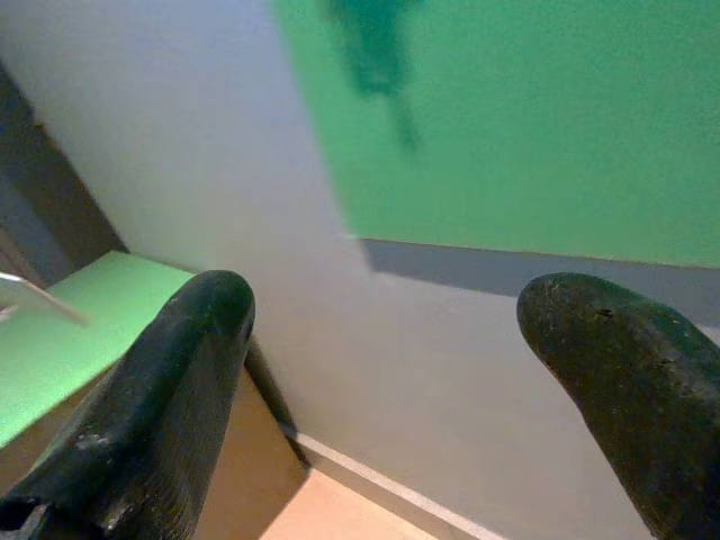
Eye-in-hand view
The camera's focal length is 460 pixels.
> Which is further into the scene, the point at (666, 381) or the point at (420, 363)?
the point at (420, 363)
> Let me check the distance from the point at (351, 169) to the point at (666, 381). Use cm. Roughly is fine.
33 cm
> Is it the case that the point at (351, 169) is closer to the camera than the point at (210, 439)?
no
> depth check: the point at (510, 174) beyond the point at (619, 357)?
yes
